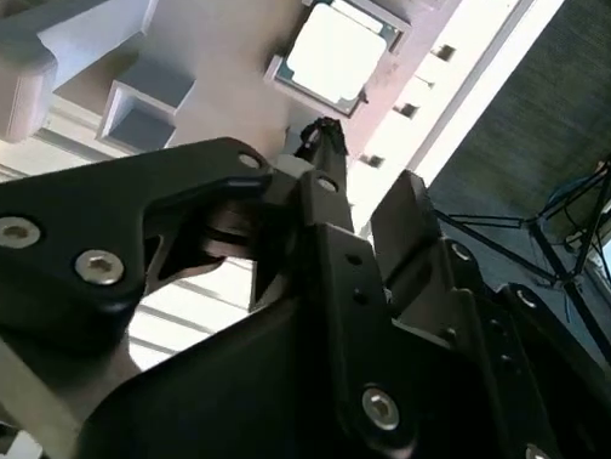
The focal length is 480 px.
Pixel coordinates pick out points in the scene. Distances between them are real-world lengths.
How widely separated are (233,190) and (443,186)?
1.231 metres

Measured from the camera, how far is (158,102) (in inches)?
9.61

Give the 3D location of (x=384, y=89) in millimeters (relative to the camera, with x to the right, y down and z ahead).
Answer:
(46, -81, 273)

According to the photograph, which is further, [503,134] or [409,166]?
[503,134]

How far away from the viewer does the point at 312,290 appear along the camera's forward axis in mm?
89

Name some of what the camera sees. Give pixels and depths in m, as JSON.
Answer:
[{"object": "cpu", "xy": [336, 50], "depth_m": 0.246}]

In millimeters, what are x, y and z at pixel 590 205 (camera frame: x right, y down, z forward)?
(738, -60, 1195)

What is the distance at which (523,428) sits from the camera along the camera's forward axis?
0.074 m

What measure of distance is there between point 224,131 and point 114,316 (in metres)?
0.236

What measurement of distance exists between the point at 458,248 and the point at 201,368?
0.079m

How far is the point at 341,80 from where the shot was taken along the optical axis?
0.256 m

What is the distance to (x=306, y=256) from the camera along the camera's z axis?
3.87 inches

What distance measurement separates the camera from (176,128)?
29.4 centimetres

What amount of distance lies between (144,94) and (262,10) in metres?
0.076

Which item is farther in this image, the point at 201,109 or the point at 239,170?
the point at 201,109

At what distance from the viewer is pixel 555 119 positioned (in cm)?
114.3

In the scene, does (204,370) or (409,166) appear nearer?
(204,370)

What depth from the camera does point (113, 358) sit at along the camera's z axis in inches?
2.91
